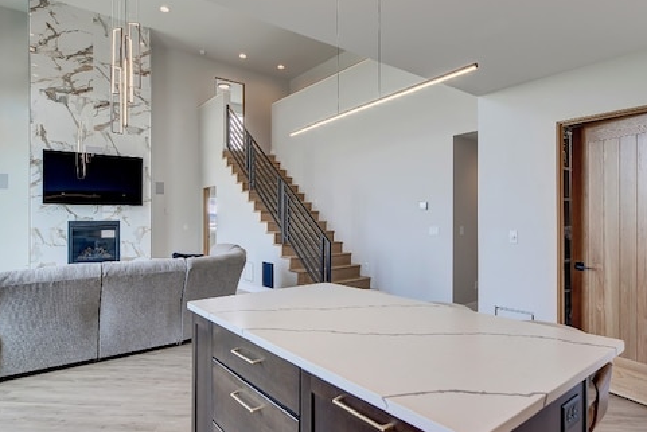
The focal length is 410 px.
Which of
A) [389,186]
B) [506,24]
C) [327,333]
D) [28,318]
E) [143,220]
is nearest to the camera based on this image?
[327,333]

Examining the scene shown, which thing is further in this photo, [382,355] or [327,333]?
[327,333]

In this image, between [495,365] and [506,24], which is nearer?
[495,365]

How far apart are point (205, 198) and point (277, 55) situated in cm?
344

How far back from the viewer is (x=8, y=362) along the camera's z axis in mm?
3276

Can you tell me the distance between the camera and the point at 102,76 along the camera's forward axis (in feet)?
25.1

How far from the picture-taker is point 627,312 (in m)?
3.03

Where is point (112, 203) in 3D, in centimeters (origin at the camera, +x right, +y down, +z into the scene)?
(-382, -20, 755)

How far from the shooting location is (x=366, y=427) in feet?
3.30

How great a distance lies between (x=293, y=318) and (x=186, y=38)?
8.00 metres

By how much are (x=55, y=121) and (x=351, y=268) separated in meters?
5.61

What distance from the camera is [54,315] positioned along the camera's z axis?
3404 millimetres

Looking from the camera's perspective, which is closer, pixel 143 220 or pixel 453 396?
pixel 453 396

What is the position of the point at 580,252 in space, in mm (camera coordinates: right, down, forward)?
(2160, 309, 3342)

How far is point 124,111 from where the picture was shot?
12.3 feet

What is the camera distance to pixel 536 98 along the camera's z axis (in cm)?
351

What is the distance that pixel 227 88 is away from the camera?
370 inches

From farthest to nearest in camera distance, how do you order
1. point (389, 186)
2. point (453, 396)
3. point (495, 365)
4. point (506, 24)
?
point (389, 186) → point (506, 24) → point (495, 365) → point (453, 396)

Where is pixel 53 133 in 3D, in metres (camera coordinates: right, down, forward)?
(-4.58, -1.38, 7.16)

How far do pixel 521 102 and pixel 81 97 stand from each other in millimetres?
7171

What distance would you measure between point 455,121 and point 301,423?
477cm

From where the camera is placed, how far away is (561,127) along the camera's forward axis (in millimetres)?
3353

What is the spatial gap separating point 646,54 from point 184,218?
25.7 feet
